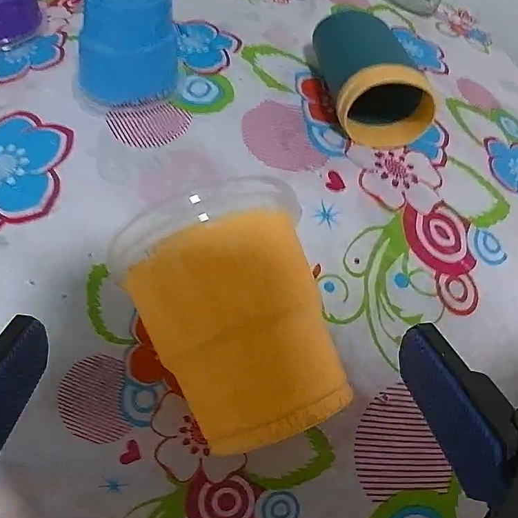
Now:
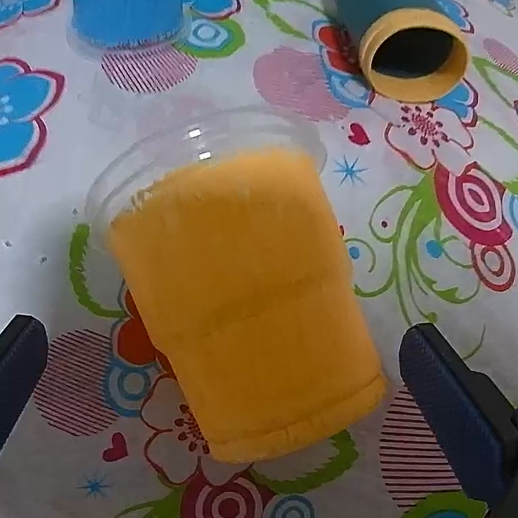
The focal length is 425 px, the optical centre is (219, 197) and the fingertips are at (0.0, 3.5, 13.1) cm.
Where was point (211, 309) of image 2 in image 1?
[209, 337]
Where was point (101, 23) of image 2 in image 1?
[106, 84]
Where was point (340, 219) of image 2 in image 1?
[315, 260]
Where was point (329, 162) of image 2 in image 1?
[305, 214]
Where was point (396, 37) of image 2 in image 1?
[370, 92]
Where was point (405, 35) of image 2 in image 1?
[377, 90]
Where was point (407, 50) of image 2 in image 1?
[379, 101]
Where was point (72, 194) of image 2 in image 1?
[86, 239]
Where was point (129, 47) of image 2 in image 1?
[131, 105]
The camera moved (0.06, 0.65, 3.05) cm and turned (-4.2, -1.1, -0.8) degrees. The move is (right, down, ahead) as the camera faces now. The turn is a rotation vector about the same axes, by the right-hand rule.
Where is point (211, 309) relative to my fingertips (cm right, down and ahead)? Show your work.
In image 1: (209, 337)
Lens distortion: small
Corrected for the turn = (209, 337) rotated by (4.2, 1.1, 0.8) degrees = (216, 303)
Shift in y = 303 - 309 = -6 px, too small to triangulate
Depth ≈ 9.7 cm
Right of the camera = (x - centre x) * depth / focal length = (211 - 219) * 9.7 / 425 = -0.2 cm
Down from the camera = (y - centre y) * depth / focal length = (309 - 197) * 9.7 / 425 = 2.6 cm
Offset = (right, down, depth) - fingertips = (-0.2, 2.6, 9.7) - (0.0, 3.5, 13.1) = (-0.2, -0.9, -3.4) cm
Is that point where the fingertips would close? maybe
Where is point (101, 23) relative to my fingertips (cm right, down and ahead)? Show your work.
In image 1: (106, 84)
Lens distortion: too large to triangulate
Depth ≈ 20.9 cm
Right of the camera ≈ -6.4 cm
Down from the camera ≈ -9.4 cm
Offset = (right, down, depth) - fingertips = (-6.4, -9.4, 20.9) - (0.0, 3.5, 13.1) = (-6.4, -12.9, 7.8) cm
Is that point where the fingertips would close? no
